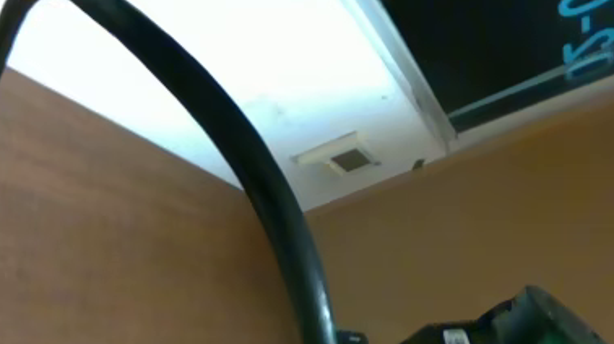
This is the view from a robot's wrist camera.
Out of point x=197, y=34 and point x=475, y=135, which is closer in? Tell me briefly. Should be point x=197, y=34.
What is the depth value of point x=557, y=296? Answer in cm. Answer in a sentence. It's roughly 86.4 centimeters from the lens.
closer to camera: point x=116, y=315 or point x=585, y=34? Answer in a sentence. Point x=116, y=315 is closer to the camera.
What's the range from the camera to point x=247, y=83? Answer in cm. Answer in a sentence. It's 73.1 centimeters away.
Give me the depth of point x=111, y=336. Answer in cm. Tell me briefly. Looks like 61.4 centimeters.
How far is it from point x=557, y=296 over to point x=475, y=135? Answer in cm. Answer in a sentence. The distance is about 34.9 centimeters.
